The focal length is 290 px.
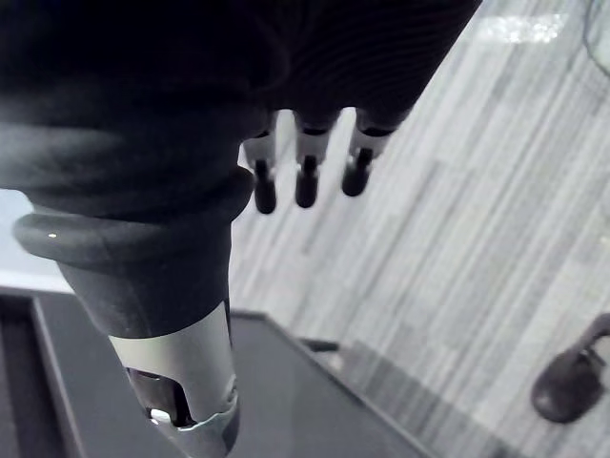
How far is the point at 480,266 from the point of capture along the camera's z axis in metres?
0.526

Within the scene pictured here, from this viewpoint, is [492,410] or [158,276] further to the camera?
[492,410]

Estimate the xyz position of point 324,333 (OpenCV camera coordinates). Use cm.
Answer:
(6.5, 22.9, 70.6)

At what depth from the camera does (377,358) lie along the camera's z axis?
0.611 m

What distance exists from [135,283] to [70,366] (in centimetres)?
25.4

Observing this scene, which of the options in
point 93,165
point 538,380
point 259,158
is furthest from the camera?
point 538,380

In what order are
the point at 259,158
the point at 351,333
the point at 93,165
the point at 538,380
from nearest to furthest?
the point at 93,165
the point at 259,158
the point at 538,380
the point at 351,333

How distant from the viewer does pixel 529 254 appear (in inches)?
19.15

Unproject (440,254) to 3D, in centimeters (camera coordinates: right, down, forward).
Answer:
(28.5, 2.8, 57.3)

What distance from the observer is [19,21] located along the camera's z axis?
33mm

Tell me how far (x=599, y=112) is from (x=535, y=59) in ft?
0.506

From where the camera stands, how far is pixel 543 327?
1.500 ft

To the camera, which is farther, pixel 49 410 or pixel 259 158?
pixel 49 410

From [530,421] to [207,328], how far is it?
1.959ft

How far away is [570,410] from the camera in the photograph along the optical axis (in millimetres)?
419

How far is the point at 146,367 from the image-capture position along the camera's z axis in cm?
7.2

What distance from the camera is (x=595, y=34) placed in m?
0.476

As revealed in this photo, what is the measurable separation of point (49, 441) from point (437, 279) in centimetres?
58.4

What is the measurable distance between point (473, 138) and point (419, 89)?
24.09 inches

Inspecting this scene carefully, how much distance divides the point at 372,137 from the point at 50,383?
0.928ft

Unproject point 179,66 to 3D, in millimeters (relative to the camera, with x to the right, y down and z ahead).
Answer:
(-17, -25, 42)

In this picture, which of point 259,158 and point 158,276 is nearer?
point 158,276

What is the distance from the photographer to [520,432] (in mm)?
449
